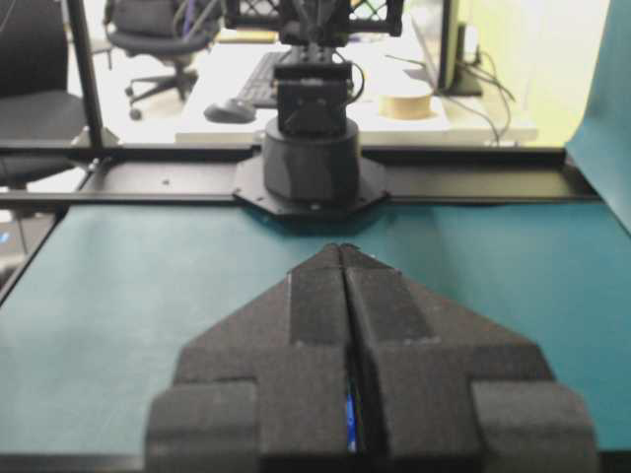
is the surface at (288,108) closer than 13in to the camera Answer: no
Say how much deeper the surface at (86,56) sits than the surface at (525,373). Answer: The gap is 30.2in.
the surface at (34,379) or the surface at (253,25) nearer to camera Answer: The closer one is the surface at (34,379).
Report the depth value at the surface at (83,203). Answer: Maybe 31.9in.
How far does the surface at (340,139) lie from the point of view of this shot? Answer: I'd estimate 29.2in.
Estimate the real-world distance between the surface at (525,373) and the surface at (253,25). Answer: Somewhere around 26.5in.
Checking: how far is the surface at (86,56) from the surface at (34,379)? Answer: roughly 19.0in
